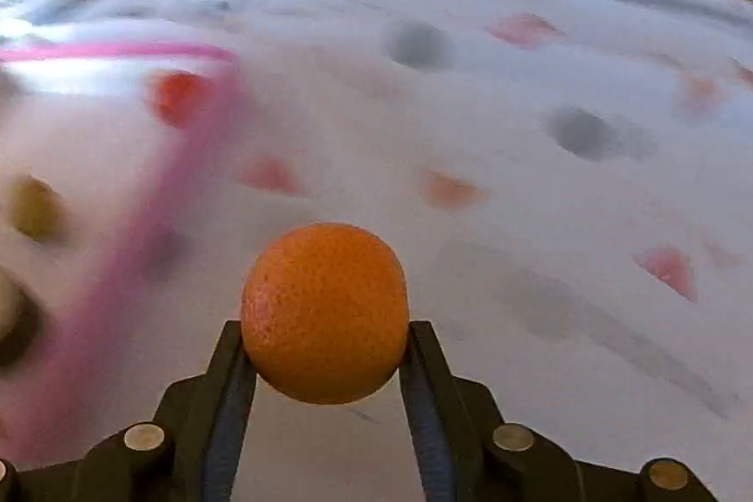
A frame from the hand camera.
Right or left: which direction should I push the tray at (65, 114) to close its gap with the photo's centre line?
right
Suppose the lens faces south horizontally: is the tray at (65, 114) more to the east or west of the image centre?
east
